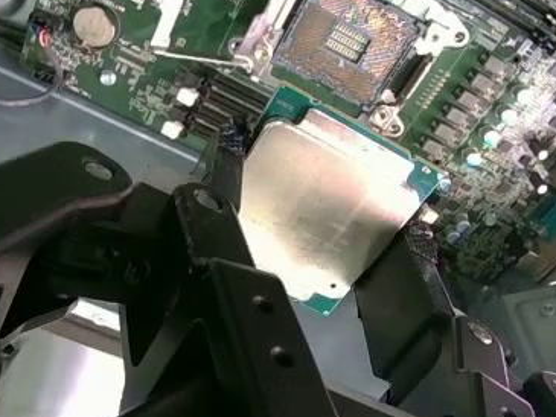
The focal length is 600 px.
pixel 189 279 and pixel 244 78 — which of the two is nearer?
pixel 189 279

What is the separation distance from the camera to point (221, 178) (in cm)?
12.9

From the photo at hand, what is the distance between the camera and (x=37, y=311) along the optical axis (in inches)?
3.98

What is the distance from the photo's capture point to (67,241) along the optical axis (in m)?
0.099

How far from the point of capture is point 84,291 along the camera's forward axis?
10.5 centimetres

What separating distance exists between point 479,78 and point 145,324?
25.0cm

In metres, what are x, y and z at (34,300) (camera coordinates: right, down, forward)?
(-0.041, 0.016, 0.100)

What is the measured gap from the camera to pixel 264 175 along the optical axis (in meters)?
0.143

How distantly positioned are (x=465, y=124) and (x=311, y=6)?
10.3 centimetres

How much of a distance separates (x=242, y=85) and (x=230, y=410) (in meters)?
0.257

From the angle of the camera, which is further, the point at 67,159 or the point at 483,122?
the point at 483,122

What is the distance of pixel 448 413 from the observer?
0.319 feet

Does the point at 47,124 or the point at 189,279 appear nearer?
the point at 189,279

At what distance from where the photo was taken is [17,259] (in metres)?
0.085

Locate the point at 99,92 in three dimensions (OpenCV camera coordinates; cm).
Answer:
(-9.4, -6.1, 32.0)

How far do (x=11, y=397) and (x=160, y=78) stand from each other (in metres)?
0.225

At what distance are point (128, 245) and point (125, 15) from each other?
22.4 centimetres

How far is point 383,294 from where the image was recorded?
14.4 cm

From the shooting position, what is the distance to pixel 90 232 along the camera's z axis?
0.101 m

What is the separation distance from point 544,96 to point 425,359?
0.791ft

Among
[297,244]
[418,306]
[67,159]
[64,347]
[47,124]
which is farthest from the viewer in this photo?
[64,347]

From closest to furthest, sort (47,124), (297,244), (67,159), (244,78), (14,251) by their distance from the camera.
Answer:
(14,251), (67,159), (297,244), (47,124), (244,78)

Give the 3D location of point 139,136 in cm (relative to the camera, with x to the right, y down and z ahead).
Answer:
(-7.4, -3.8, 32.5)
